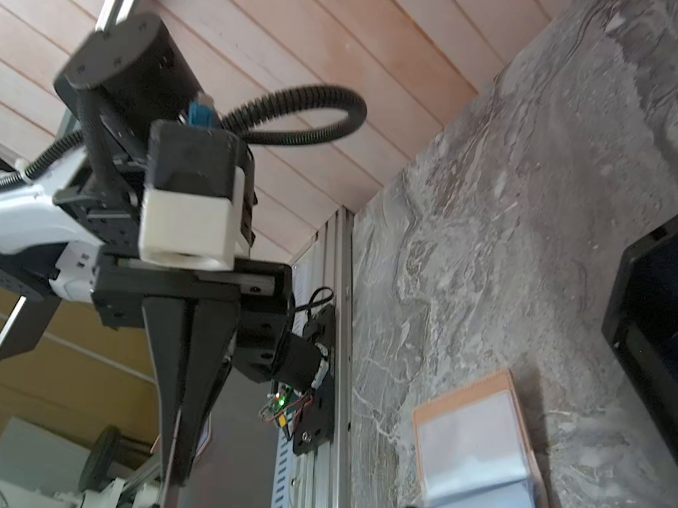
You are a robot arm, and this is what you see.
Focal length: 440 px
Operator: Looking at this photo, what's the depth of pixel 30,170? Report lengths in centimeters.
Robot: 35.1cm
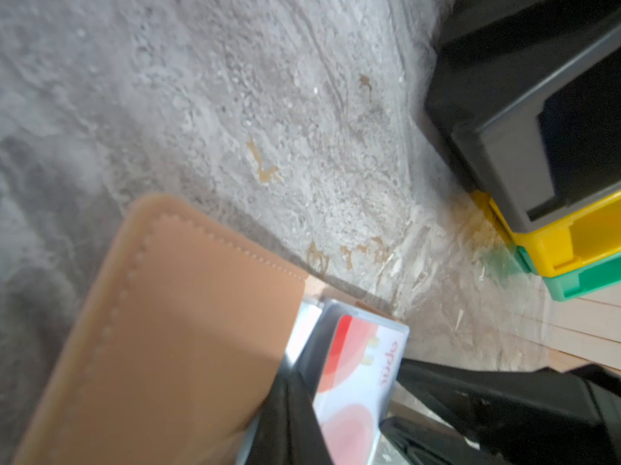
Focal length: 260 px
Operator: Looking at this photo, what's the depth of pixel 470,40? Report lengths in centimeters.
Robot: 13.4cm
